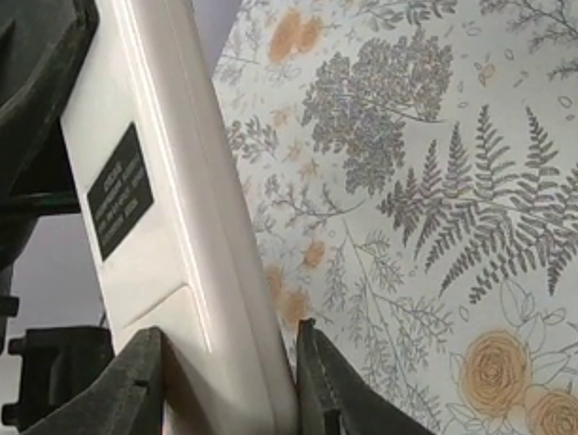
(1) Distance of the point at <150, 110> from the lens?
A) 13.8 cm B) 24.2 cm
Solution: A
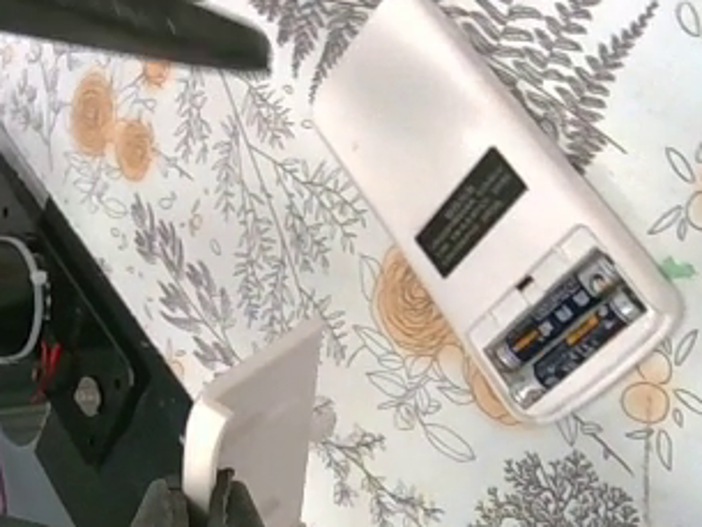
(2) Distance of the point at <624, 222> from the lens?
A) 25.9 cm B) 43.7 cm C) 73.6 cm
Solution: A
